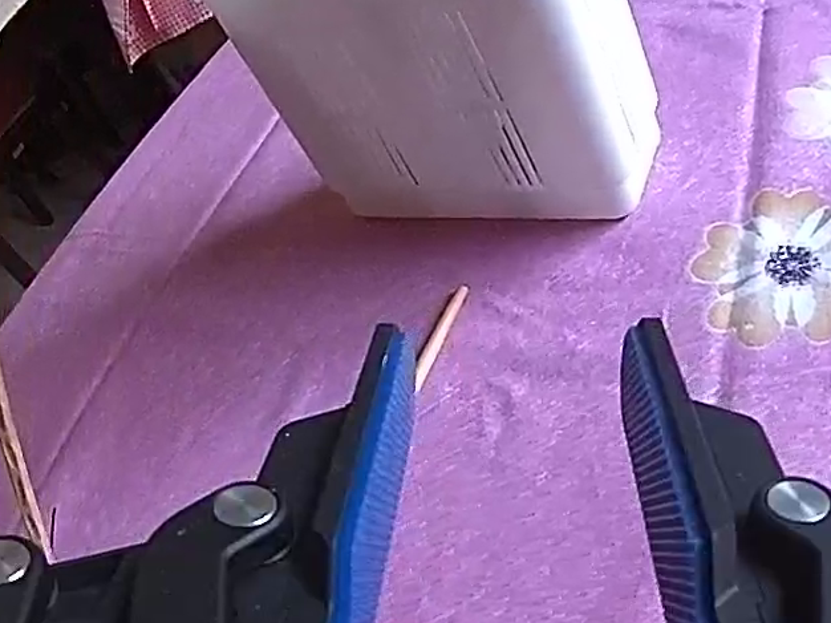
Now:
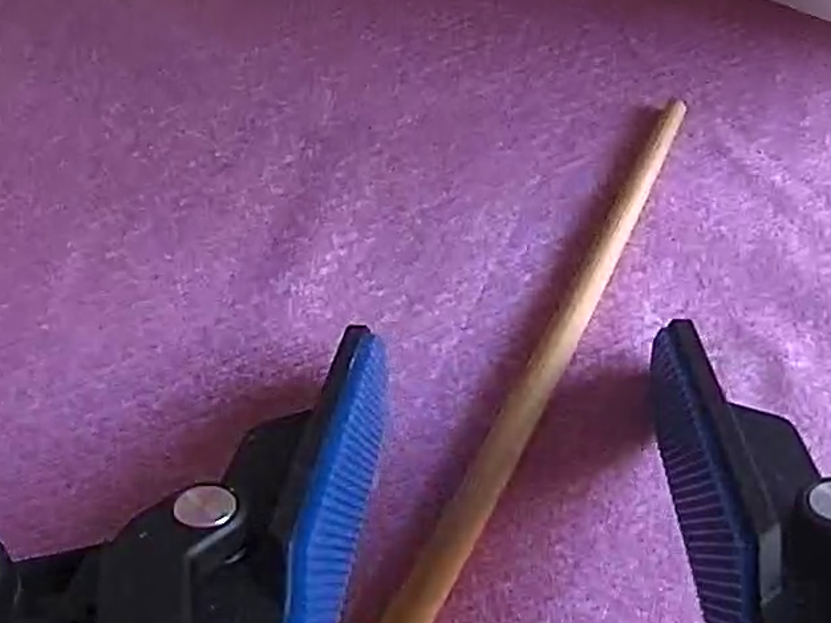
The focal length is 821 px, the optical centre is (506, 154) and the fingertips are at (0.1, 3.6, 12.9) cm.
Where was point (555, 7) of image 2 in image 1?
[409, 257]
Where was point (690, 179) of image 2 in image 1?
[470, 322]
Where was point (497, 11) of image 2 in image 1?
[381, 267]
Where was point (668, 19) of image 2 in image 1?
[466, 246]
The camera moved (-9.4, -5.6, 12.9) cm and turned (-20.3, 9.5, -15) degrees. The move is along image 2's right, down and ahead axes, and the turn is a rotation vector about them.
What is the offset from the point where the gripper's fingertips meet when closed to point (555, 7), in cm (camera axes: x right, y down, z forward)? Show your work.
Same point in image 1: (409, 257)
Lens distortion: small
Corrected for the turn = (409, 257) rotated by (20.3, -9.5, 15) degrees = (277, -86)
Shift in x = 277 - 555 = -278 px
Pixels from centre = 277 - 506 = -229 px
Depth = (focal length · move right - pixels from centre · move ahead) / shift = (821 · (-9.4) - (-229) · 12.9) / (-278) = (-7717.4 - (-2954.1)) / (-278) = -4763.3 / (-278) = 17.1 cm
Right of the camera = (x - centre x) · depth / focal length = (555 - 506) · 17.1 / 821 = 1.0 cm
Down from the camera = (y - centre y) · depth / focal length = (7 - 154) · 17.1 / 821 = -3.1 cm
Offset = (right, down, depth) - fingertips = (1.0, -3.1, 17.1) - (0.1, 3.6, 12.9) = (0.9, -6.7, 4.2) cm
Would closing now pinch that exact spot? no
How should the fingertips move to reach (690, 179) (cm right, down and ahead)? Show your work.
Same point in image 1: (470, 322)
Lens distortion: small
Corrected for the turn = (470, 322) rotated by (20.3, -9.5, 15) degrees = (327, -3)
Shift in x = 327 - 690 = -363 px
Pixels from centre = 327 - 506 = -179 px
Depth = (focal length · move right - pixels from centre · move ahead) / shift = (821 · (-9.4) - (-179) · 12.9) / (-363) = (-7717.4 - (-2309.1)) / (-363) = -5408.3 / (-363) = 14.9 cm
Right of the camera = (x - centre x) · depth / focal length = (690 - 506) · 14.9 / 821 = 3.3 cm
Down from the camera = (y - centre y) · depth / focal length = (179 - 154) · 14.9 / 821 = 0.5 cm
Offset = (right, down, depth) - fingertips = (3.3, 0.5, 14.9) - (0.1, 3.6, 12.9) = (3.2, -3.1, 2.0) cm
Would closing now pinch that exact spot? no
